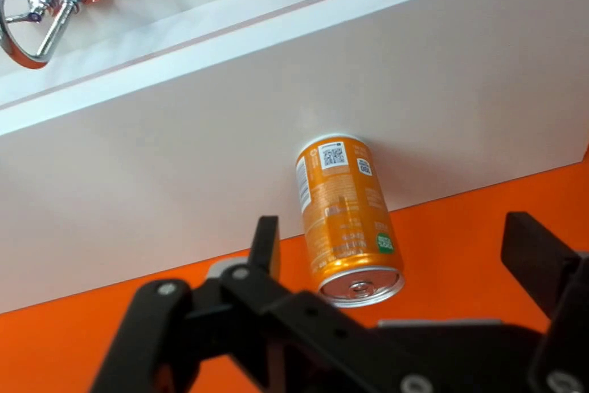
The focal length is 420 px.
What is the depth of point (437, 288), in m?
0.33
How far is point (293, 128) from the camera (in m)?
0.28
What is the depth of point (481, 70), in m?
0.26
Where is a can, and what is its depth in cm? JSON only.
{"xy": [356, 263], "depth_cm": 22.9}
